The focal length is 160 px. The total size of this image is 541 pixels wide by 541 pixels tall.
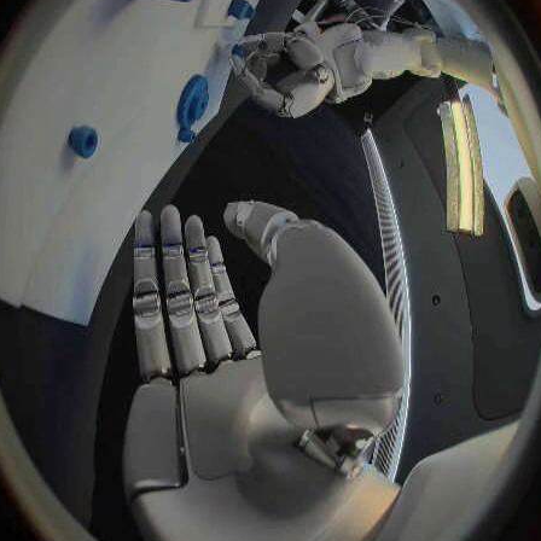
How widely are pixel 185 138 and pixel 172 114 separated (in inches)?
1.88

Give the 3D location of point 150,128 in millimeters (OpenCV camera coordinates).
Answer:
(-118, -112, 110)

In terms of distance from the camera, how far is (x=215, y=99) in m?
0.232

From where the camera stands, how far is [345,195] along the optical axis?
151.8 cm

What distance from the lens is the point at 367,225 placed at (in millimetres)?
1638

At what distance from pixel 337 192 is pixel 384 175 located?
118.5 centimetres

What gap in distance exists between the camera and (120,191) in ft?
0.352

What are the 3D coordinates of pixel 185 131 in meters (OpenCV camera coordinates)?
(-0.114, -0.151, 0.171)

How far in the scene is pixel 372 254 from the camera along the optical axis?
154.3cm

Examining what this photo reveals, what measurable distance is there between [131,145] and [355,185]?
2.121m

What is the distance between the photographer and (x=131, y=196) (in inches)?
5.12

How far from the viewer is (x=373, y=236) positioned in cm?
166.6

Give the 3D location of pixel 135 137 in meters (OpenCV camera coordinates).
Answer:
(-0.120, -0.095, 0.095)

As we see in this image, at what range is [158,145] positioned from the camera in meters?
0.141

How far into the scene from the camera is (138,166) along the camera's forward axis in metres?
0.121
